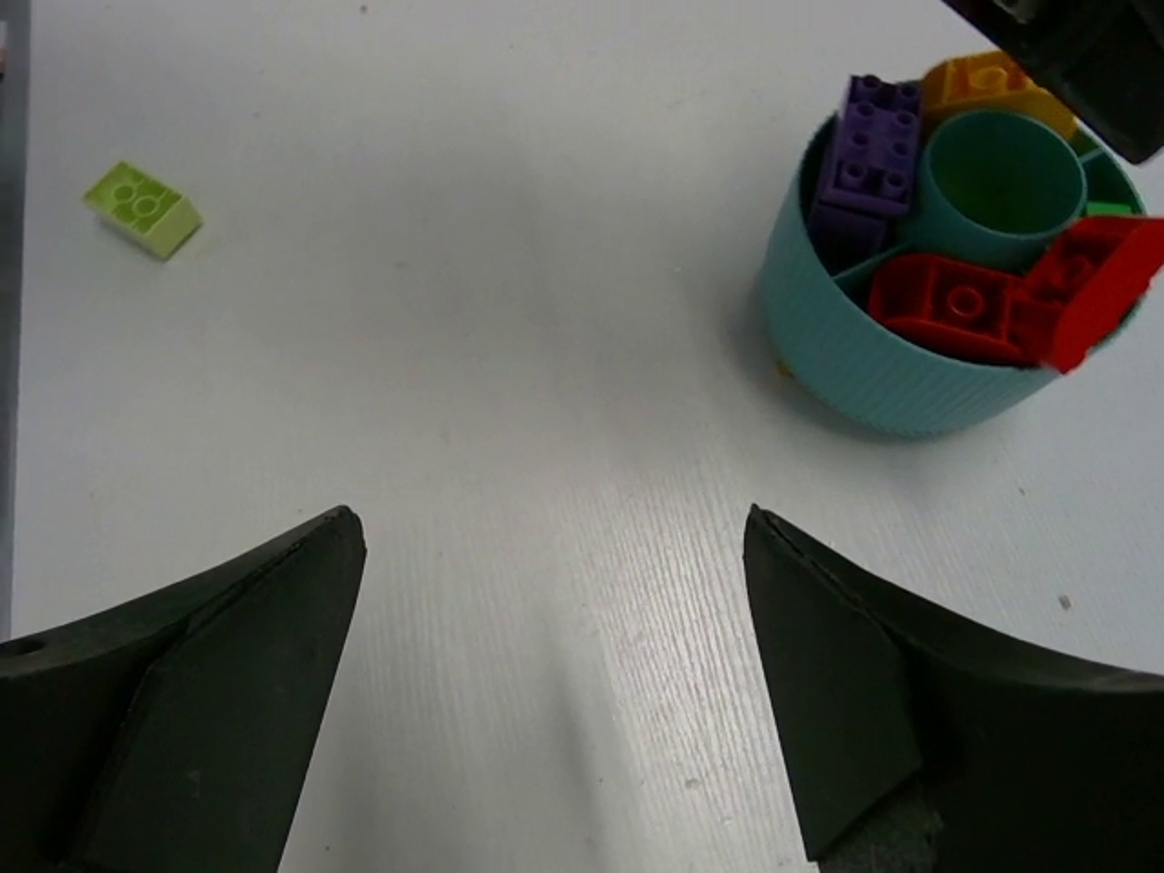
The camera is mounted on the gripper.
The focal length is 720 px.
**Question:** Sweeping across the image from its right edge, which of the purple lego at pixel (870, 162) or the lime green lego at pixel (131, 200) would the gripper draw level with first?
**Answer:** the purple lego

**Question:** If a vertical crop line were drawn between the purple lego at pixel (870, 162) and the lime green lego at pixel (131, 200), which side, right or left, should you keep to retain the lime green lego at pixel (131, 200)?
**Answer:** left

